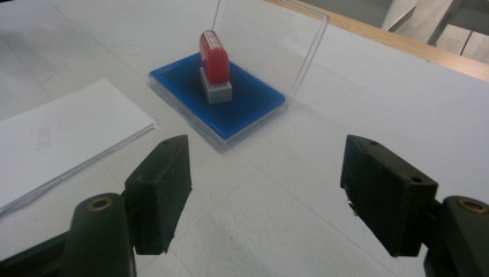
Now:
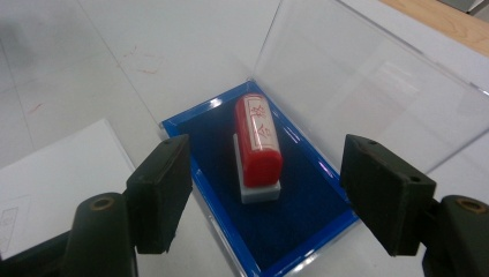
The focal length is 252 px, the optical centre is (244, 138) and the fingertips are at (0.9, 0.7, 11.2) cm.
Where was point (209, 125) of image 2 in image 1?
[183, 72]
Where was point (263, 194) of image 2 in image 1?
[221, 92]
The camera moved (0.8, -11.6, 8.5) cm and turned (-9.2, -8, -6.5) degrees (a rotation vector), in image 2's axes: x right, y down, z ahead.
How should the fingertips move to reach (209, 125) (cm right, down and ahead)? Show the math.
In image 1: (183, 72)
Lens distortion: small
With the camera's turn undone = (183, 72) rotated by (9.2, 8, 6.5) degrees = (227, 24)
Shift in y = 24 - 125 = -101 px
Pixels from centre = 24 - 138 = -114 px
Depth = (focal length · move down - pixels from centre · move ahead) / shift = (252 · (-11.6) - (-114) · 8.5) / (-101) = (-2923.2 - (-969)) / (-101) = -1954.2 / (-101) = 19.3 cm
Right of the camera = (x - centre x) · depth / focal length = (209 - 244) · 19.3 / 252 = -2.7 cm
Down from the camera = (y - centre y) · depth / focal length = (125 - 138) · 19.3 / 252 = -1.0 cm
Offset = (right, down, depth) - fingertips = (-2.7, -1.0, 19.3) - (0.9, 0.7, 11.2) = (-3.6, -1.7, 8.1) cm
Between the fingers? no
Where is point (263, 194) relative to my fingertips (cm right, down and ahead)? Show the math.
In image 1: (221, 92)
Lens distortion: small
With the camera's turn undone = (221, 92) rotated by (9.2, 8, 6.5) degrees = (264, 48)
Shift in y = 48 - 194 = -146 px
Pixels from centre = 48 - 138 = -90 px
Depth = (focal length · move down - pixels from centre · move ahead) / shift = (252 · (-11.6) - (-90) · 8.5) / (-146) = (-2923.2 - (-765)) / (-146) = -2158.2 / (-146) = 14.8 cm
Right of the camera = (x - centre x) · depth / focal length = (263 - 244) · 14.8 / 252 = 1.1 cm
Down from the camera = (y - centre y) · depth / focal length = (194 - 138) · 14.8 / 252 = 3.3 cm
Offset = (right, down, depth) - fingertips = (1.1, 3.3, 14.8) - (0.9, 0.7, 11.2) = (0.2, 2.6, 3.6) cm
Between the fingers? no
